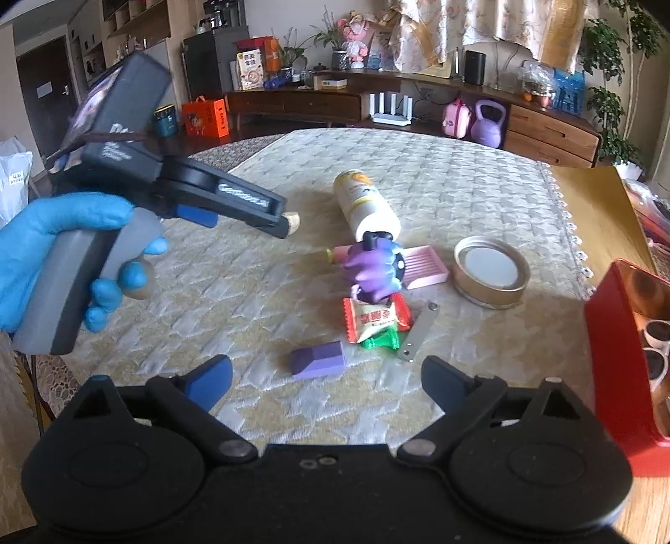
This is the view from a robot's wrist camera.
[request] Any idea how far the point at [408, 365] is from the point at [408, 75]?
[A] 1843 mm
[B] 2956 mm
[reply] A
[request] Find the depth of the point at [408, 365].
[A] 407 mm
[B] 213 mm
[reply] B
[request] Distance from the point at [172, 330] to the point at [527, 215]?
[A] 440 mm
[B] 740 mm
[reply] A
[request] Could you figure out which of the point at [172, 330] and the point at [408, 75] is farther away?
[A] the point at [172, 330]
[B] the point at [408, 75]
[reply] B
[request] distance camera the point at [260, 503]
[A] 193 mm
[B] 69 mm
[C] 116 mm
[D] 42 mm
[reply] D
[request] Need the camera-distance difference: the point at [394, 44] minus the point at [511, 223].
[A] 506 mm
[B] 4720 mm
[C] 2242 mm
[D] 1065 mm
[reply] D
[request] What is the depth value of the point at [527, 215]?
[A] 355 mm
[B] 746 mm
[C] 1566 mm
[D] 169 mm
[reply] A
